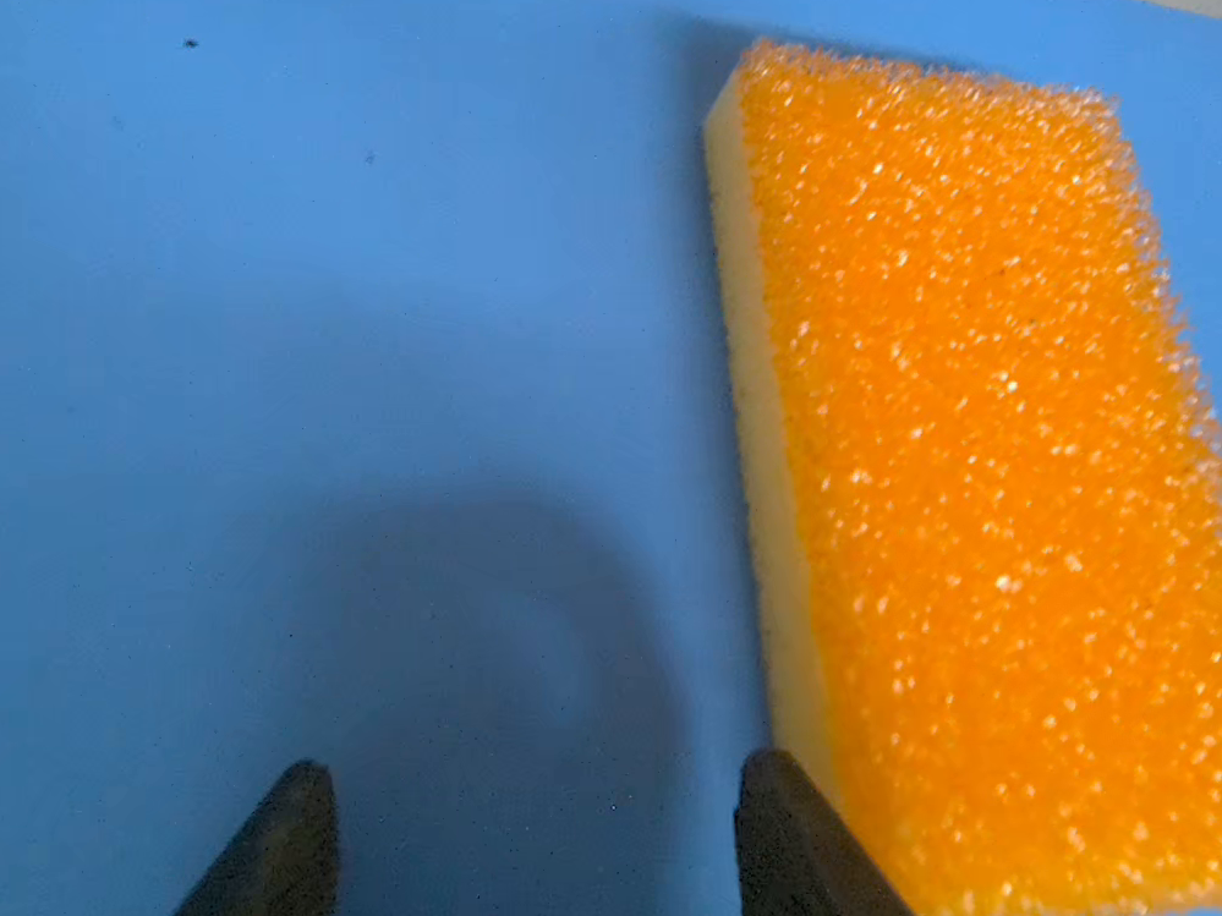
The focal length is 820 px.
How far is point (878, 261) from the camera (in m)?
0.122
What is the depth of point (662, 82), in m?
0.151
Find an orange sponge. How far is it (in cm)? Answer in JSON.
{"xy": [1018, 478], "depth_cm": 11.3}
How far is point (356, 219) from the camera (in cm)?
12.8
